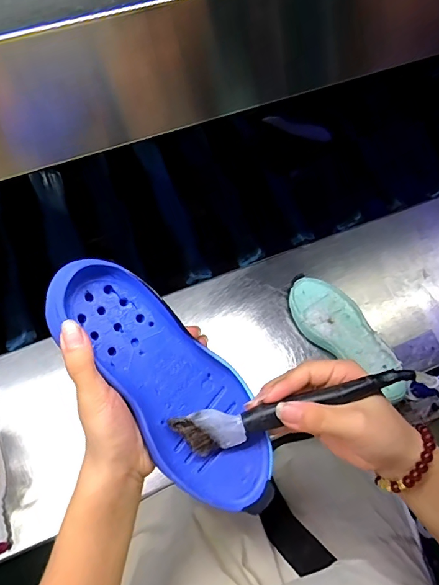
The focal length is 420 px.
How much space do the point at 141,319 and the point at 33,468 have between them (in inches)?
13.51

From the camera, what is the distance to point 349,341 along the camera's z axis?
22.13 inches

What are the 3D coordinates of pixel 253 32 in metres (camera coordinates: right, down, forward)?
(0.052, -0.394, 0.630)

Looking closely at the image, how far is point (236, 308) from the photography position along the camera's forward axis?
0.600 m

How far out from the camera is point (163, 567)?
0.411 m

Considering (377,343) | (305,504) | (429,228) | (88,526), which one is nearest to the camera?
(88,526)

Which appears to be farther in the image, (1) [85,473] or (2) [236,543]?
(2) [236,543]

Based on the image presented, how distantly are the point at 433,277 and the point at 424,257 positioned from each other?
0.037 metres

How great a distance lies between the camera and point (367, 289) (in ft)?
2.016

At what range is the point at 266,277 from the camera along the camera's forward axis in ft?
2.028

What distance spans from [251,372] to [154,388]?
0.298m

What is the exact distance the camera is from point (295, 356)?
0.584 m

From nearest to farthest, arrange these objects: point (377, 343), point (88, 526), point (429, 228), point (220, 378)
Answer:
point (88, 526), point (220, 378), point (377, 343), point (429, 228)

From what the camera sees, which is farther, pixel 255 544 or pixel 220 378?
pixel 255 544

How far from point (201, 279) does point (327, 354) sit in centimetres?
22.4

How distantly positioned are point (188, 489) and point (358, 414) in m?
0.131

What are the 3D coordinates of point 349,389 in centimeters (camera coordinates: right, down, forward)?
(9.2, 6.9, 29.7)

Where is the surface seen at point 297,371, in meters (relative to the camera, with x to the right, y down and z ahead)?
(0.057, 0.058, 0.305)

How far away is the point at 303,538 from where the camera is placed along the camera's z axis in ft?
1.248

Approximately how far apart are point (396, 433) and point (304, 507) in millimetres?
196

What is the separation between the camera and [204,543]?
38.9cm

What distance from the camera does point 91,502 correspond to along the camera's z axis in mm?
276

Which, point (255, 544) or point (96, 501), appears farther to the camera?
point (255, 544)
